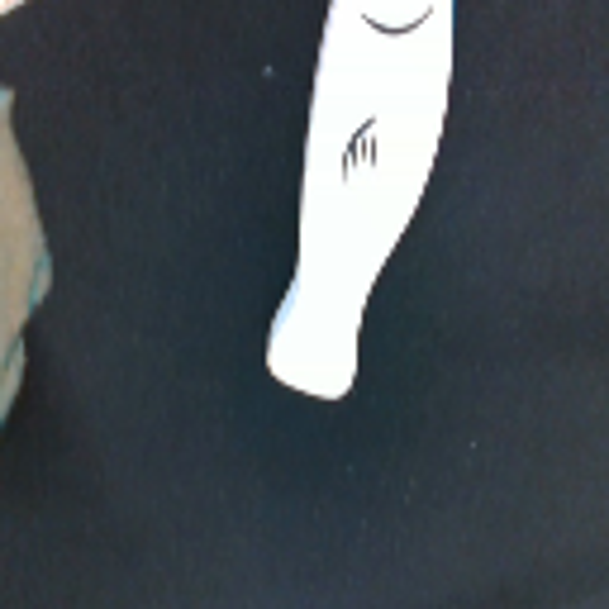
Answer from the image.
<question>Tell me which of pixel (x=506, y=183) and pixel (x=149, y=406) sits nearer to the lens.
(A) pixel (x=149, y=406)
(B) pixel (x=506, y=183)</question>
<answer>B</answer>
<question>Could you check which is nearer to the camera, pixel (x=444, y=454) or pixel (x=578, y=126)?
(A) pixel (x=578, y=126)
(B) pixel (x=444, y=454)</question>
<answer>A</answer>
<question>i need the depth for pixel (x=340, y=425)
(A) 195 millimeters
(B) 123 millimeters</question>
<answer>A</answer>
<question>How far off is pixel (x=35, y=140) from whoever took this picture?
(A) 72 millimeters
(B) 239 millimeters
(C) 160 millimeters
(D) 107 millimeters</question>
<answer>C</answer>
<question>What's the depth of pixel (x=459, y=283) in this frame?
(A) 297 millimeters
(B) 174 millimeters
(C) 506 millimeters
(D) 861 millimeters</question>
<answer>B</answer>
